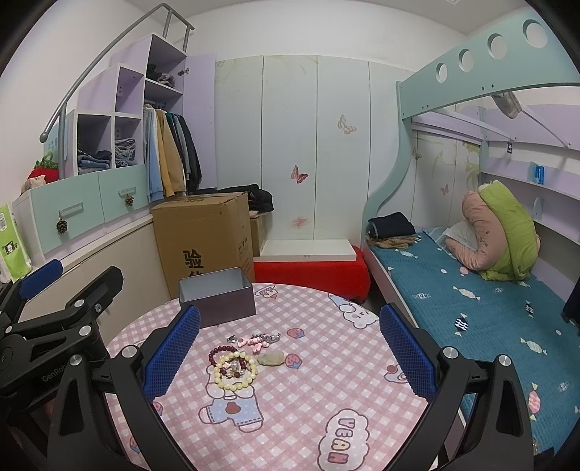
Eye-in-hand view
Query: Guess how far the surface at (478, 229) is from the lens. Answer in meters.
Result: 1.05 metres
Query: Guess how far the surface at (415, 340) is from the lens. Answer in meters.
Result: 0.07 metres
Query: Guess how far the surface at (247, 111) is from the lens. Answer in meters.
Result: 1.43 metres
Query: Guess how far the surface at (362, 63) is from the lens. Answer in meters.
Result: 1.24 metres
Query: Guess how far the surface at (350, 423) is from the lens. Answer in meters.
Result: 0.21 metres
Query: Guess how far the surface at (443, 165) is from the lens. Answer in meters.
Result: 1.46 metres
Query: I'd like the distance from the camera to the surface at (223, 89). Answer in meters.
Result: 1.36 metres
Query: Compute the norm of the vector from the surface at (415, 340) to the surface at (247, 111). Answer in meters.
Result: 1.73 metres
